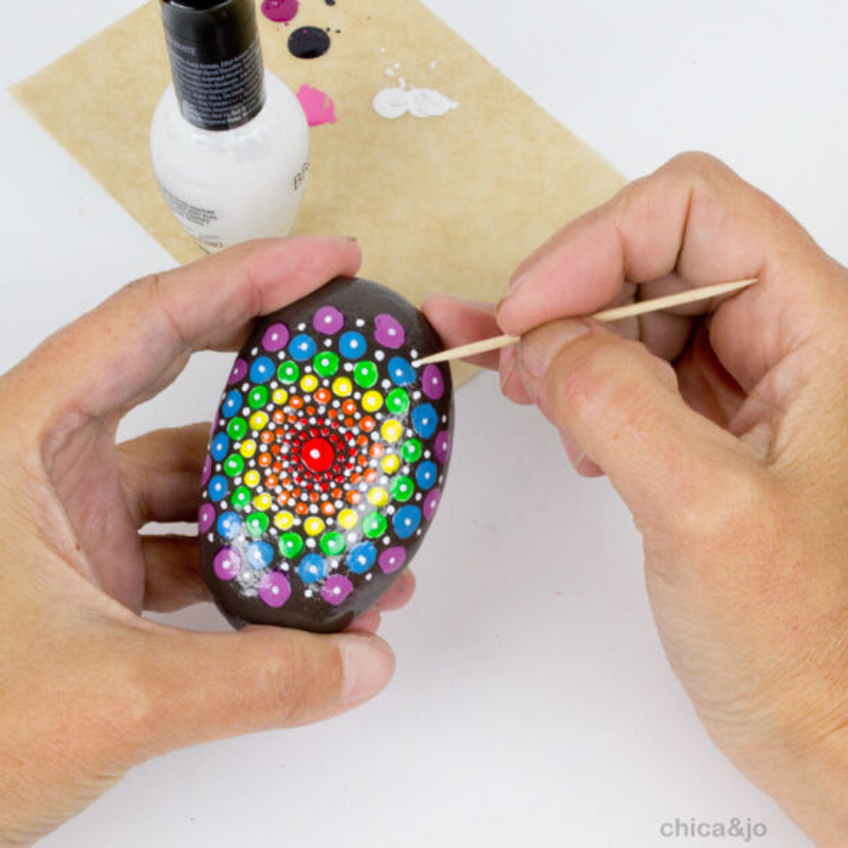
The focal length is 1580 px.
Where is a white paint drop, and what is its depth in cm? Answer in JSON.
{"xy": [411, 102], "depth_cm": 37.6}
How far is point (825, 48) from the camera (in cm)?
39.4
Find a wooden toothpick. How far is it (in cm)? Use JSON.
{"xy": [597, 316], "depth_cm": 29.9}
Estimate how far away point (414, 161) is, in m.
0.372
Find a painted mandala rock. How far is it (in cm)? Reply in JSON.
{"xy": [325, 459], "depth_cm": 29.1}
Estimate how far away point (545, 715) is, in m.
0.330
